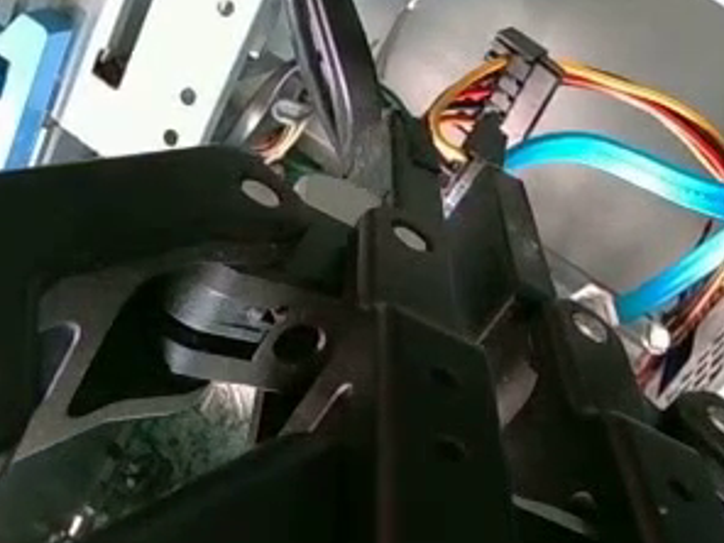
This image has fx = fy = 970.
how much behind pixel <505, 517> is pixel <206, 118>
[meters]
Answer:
0.114 metres
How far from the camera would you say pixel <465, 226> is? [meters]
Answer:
0.147 metres
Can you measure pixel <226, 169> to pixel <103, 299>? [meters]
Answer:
0.026 metres
